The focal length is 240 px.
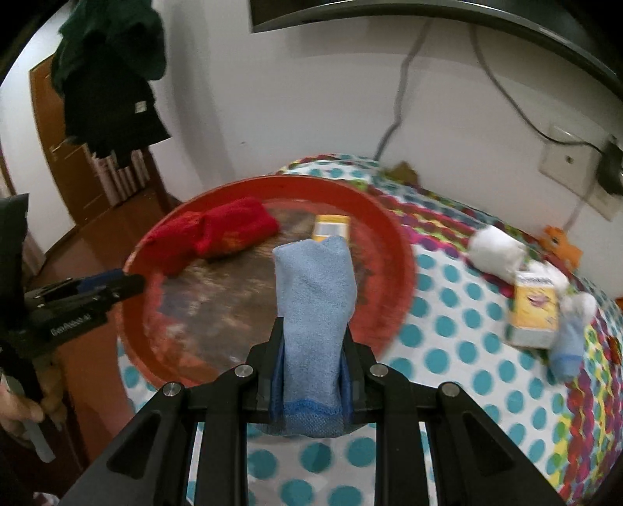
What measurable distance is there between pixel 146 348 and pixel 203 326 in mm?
65

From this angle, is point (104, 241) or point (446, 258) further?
point (104, 241)

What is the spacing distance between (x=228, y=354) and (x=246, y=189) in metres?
0.261

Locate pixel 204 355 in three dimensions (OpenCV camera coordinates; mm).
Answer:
(-95, 78, 192)

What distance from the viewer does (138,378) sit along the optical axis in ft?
0.581

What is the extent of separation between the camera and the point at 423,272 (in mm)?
249

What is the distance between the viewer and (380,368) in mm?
76

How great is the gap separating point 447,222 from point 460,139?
14.1 cm

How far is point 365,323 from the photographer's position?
209 millimetres

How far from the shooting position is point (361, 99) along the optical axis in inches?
14.03

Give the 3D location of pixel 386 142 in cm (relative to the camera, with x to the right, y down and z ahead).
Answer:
(13.8, -22.8, 38.5)

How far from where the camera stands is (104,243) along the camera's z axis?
145.7cm

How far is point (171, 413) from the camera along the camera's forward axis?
5.2 cm

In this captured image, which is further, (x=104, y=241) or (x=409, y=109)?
(x=104, y=241)

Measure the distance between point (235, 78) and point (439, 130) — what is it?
1.806ft

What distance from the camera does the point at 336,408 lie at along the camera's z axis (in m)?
0.076
